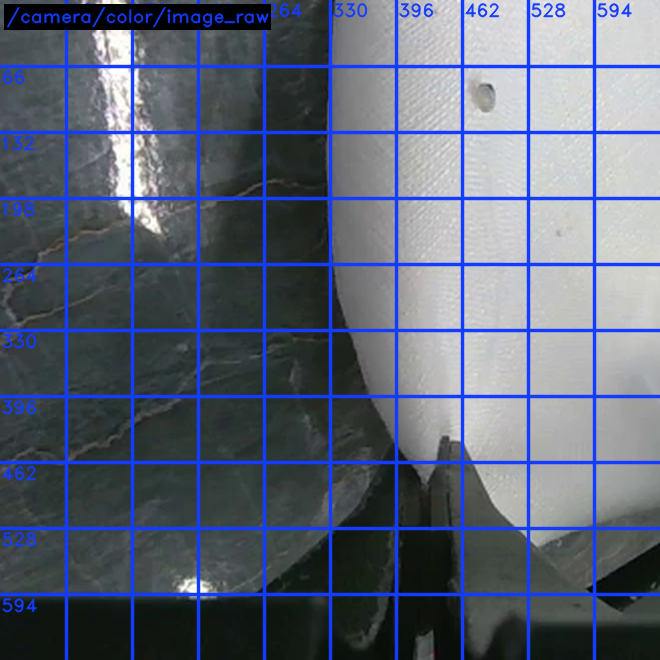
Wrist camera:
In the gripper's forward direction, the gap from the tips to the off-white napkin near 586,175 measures 2.6 inches.
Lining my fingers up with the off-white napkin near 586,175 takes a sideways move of 1.4 inches right.
